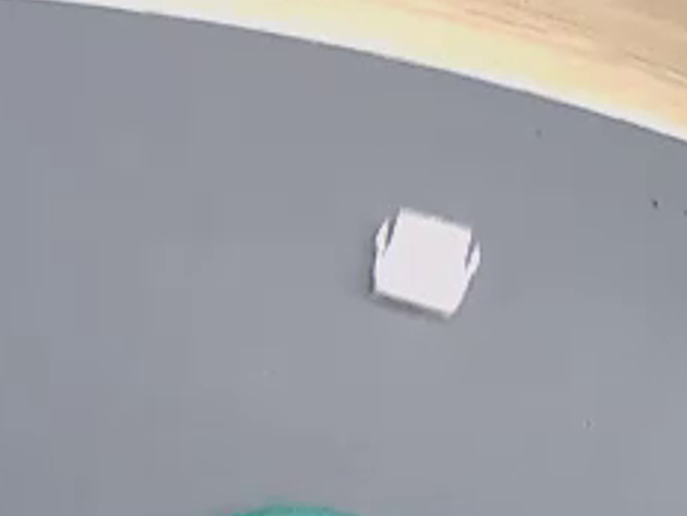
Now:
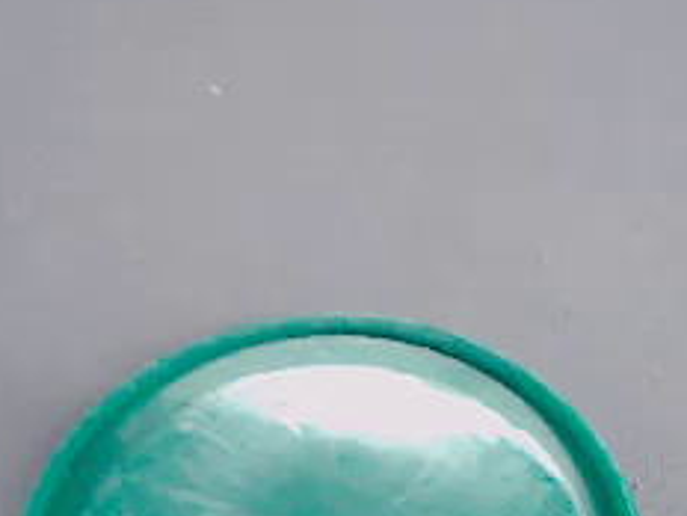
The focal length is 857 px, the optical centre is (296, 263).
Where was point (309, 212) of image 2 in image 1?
[296, 454]
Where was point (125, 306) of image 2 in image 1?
[213, 490]
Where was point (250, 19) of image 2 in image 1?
[274, 362]
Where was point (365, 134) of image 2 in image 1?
[323, 421]
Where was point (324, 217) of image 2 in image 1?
[302, 457]
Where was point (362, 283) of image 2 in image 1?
[317, 486]
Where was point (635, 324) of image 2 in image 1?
[444, 509]
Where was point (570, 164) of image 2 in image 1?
[418, 436]
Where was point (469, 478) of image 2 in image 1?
out of view
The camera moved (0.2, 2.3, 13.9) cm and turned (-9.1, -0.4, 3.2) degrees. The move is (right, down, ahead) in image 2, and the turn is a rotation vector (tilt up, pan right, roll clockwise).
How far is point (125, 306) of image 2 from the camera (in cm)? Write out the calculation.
Match in image 1: (213, 490)
Lens distortion: too large to triangulate
Depth by eye ≈ 10.8 cm
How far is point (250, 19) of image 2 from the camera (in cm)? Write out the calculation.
Match in image 1: (274, 362)
Lens distortion: too large to triangulate
Depth by eye ≈ 11.2 cm
